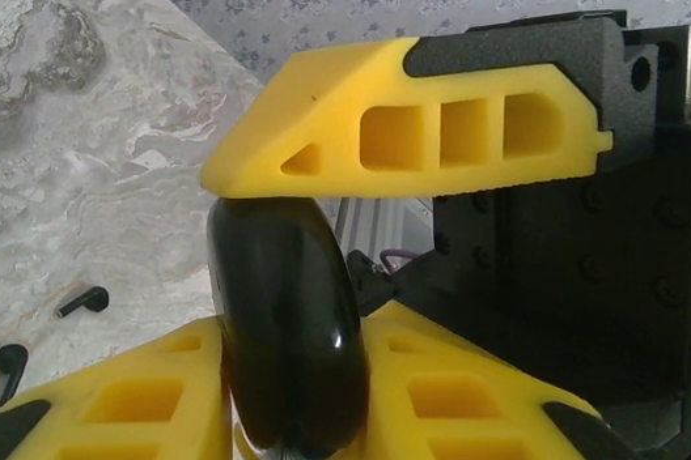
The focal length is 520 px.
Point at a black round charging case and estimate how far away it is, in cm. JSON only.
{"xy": [287, 327], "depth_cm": 7.0}
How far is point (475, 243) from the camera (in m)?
0.14
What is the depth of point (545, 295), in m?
0.12
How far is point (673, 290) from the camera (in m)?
0.10
